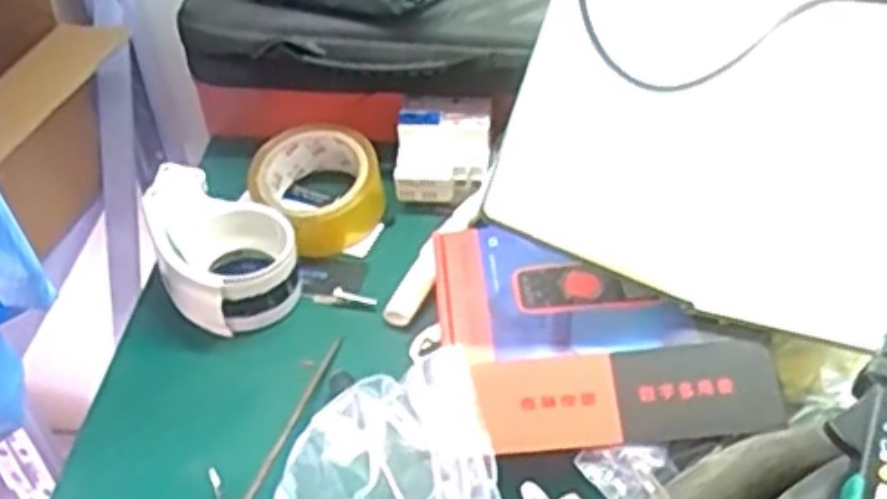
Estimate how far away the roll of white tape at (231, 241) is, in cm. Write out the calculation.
Opposite edges: (200, 169), (200, 328)
True size ≈ 12.0 cm
Size in pixels = 328 - 169 = 159 px
Focal length ≈ 1030 px
Depth = focal length × true size / size in pixels = 1030 × 12.0 / 159 = 77.7 cm
